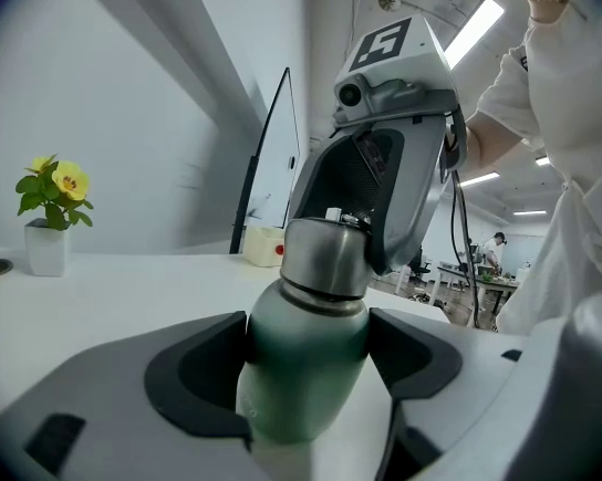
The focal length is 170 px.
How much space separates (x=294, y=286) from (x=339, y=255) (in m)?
0.030

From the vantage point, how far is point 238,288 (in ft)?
1.003

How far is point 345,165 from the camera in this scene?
13.2cm

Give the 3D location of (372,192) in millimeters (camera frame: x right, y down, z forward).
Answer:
(69, -46, 149)

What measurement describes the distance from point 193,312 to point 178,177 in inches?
28.62

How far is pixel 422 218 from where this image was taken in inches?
2.47

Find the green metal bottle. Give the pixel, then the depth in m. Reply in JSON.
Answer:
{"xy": [303, 324], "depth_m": 0.083}

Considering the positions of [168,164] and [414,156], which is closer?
[414,156]

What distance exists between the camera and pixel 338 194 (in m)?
0.141

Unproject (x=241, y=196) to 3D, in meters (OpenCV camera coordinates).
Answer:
(-0.270, -0.199, 0.718)

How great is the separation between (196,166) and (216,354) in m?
0.938

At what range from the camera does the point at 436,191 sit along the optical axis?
7.0 centimetres

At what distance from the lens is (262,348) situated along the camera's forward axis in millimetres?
86

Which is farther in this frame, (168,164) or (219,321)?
(168,164)

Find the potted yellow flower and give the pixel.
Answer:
[49,209]

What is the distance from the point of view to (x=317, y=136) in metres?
3.850

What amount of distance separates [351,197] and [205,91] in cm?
93.2

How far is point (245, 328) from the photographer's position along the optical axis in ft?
0.325

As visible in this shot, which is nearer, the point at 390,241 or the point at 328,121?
the point at 390,241
